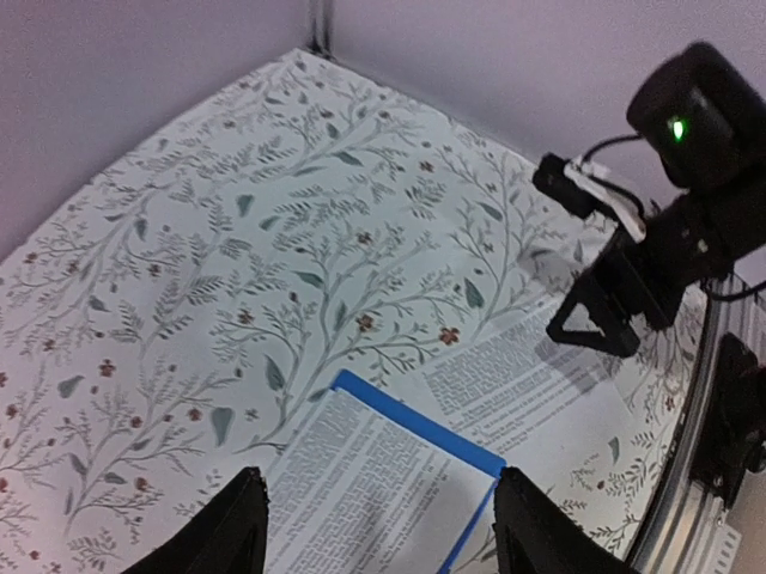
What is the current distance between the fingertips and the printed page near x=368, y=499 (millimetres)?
approx. 219 mm
